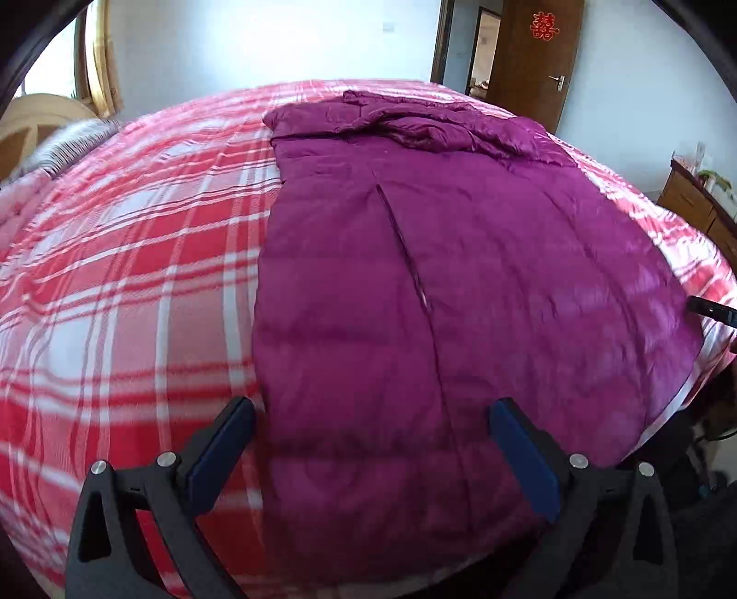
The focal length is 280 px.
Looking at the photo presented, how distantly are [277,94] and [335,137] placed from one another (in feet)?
2.050

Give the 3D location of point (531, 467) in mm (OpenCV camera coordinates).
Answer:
(49, 46, 68)

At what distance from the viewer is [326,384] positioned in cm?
9.8

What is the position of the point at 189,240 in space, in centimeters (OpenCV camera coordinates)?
(-11.9, -5.0, 15.3)

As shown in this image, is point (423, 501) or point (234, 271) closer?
point (423, 501)

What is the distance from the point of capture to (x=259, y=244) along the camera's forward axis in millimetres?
153

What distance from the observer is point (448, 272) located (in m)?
0.136

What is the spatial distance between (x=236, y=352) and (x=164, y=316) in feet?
0.167

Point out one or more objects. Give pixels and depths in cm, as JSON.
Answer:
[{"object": "red plaid bedspread", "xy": [138, 276], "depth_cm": 13.0}]

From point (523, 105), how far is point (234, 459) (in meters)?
2.974

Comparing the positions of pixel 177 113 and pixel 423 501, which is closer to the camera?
pixel 423 501

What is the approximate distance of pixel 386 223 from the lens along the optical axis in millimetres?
152

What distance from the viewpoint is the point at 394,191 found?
17.1 cm

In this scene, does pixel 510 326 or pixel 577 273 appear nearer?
pixel 510 326

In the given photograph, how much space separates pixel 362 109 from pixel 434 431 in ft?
1.278

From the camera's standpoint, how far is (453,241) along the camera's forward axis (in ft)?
0.489

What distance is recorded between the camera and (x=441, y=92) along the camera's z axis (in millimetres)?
752

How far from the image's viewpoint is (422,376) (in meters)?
0.106
